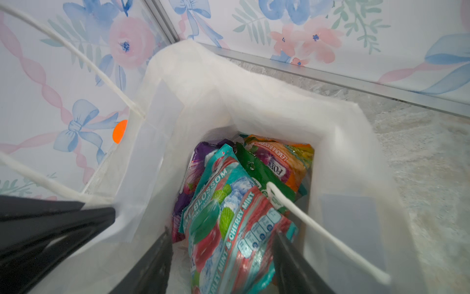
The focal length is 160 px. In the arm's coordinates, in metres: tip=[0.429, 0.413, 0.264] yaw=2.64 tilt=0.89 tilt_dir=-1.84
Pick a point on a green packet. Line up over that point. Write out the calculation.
Green packet: pixel (258, 170)
Where the gripper would land: (237, 234)
Error right in the image ≈ 0.019 m
Error up in the image ≈ 0.063 m
Image right, in the arm's axes = (cos(yaw), sin(yaw)) = (cos(2.64), sin(2.64)) = (-0.877, 0.481)
Image up, in the arm's axes = (-sin(yaw), cos(yaw)) = (-0.481, -0.877)
Move = error right × image right + error up × image up = 0.019 × (-0.877, 0.481) + 0.063 × (-0.481, -0.877) = (-0.047, -0.046) m
New position = tip + move = (0.429, 0.413) + (-0.047, -0.046) = (0.382, 0.367) m
Distance to move = √((-0.047)² + (-0.046)²) = 0.066 m
Lined up to begin with (within 0.02 m)? 0.066 ≥ 0.02, so no
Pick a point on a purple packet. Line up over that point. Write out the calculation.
Purple packet: pixel (204, 148)
Where the gripper would land: (237, 234)
Error right in the image ≈ -0.050 m
Error up in the image ≈ 0.095 m
Image right, in the arm's axes = (cos(yaw), sin(yaw)) = (cos(2.64), sin(2.64)) = (-0.877, 0.481)
Image up, in the arm's axes = (-sin(yaw), cos(yaw)) = (-0.481, -0.877)
Move = error right × image right + error up × image up = -0.050 × (-0.877, 0.481) + 0.095 × (-0.481, -0.877) = (-0.002, -0.107) m
New position = tip + move = (0.429, 0.413) + (-0.002, -0.107) = (0.427, 0.306) m
Distance to move = √((-0.002)² + (-0.107)²) = 0.107 m
Lined up to begin with (within 0.02 m)? 0.107 ≥ 0.02, so no
